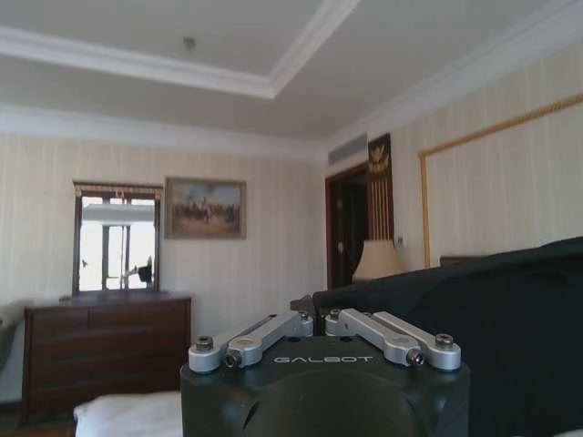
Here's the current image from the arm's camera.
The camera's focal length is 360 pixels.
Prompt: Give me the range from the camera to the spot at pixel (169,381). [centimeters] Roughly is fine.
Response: 283

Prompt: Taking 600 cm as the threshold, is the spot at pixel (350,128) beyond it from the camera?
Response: No.

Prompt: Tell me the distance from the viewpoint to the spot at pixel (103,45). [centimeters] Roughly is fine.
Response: 231

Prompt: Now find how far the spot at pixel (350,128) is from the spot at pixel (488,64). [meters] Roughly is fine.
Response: 1.51

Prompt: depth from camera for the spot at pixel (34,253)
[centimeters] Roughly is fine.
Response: 295

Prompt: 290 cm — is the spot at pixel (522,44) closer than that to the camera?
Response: Yes.

